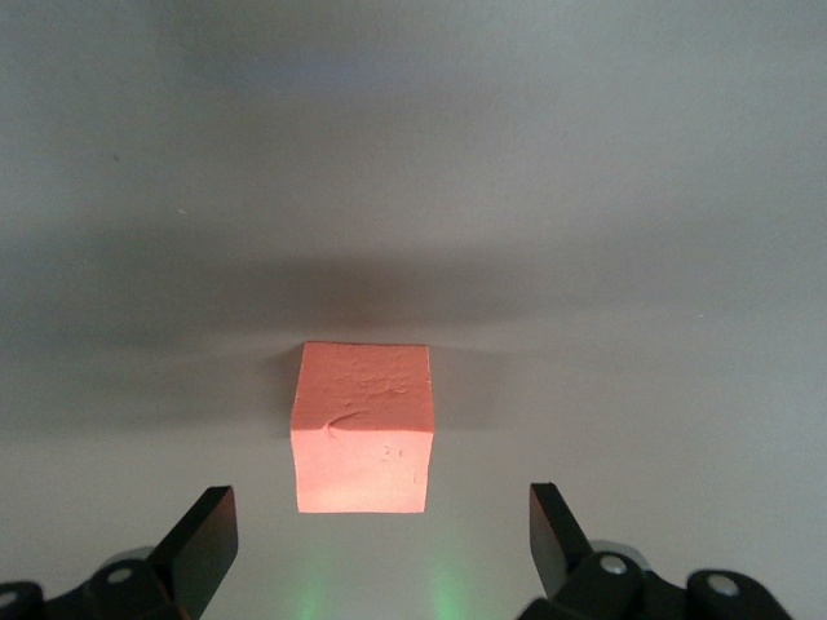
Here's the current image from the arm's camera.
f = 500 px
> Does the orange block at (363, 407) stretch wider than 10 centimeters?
no
